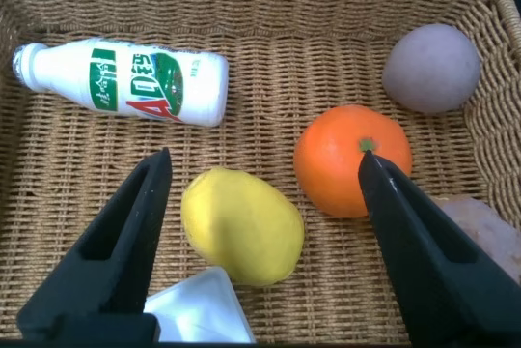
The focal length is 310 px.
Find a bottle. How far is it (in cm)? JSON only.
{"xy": [156, 82], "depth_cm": 20.4}
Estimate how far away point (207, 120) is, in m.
0.220
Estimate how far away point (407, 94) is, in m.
0.248
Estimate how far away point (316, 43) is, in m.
0.287
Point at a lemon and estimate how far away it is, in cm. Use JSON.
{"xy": [241, 218], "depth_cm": 16.7}
